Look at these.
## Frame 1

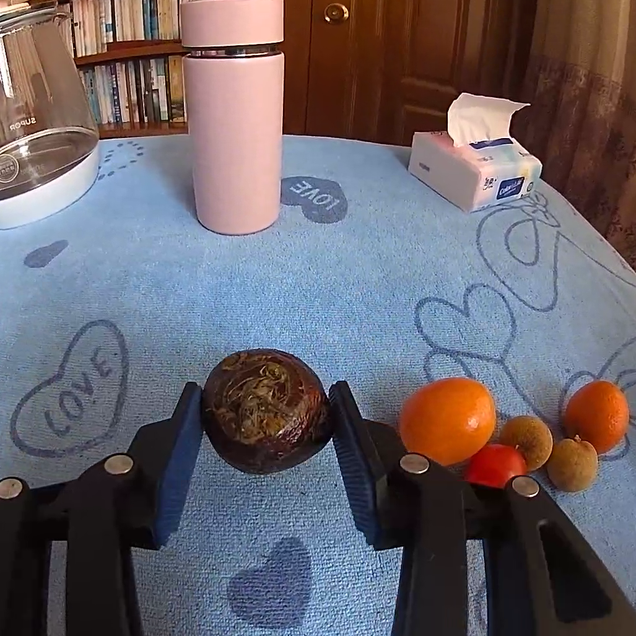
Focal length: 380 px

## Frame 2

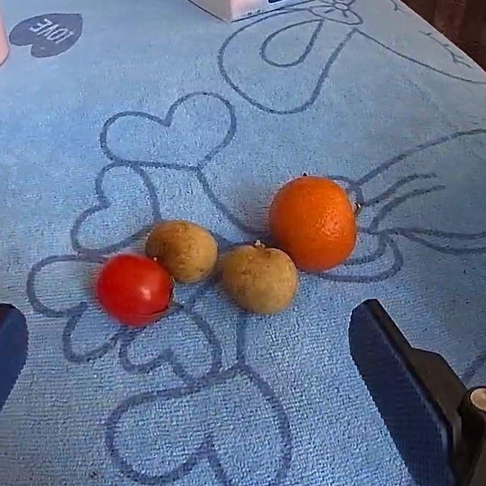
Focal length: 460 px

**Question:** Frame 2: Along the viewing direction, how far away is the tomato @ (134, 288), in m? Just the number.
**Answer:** 0.157

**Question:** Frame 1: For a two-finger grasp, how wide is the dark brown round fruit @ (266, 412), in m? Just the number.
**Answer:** 0.039

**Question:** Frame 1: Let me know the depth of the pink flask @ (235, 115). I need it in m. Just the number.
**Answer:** 0.212

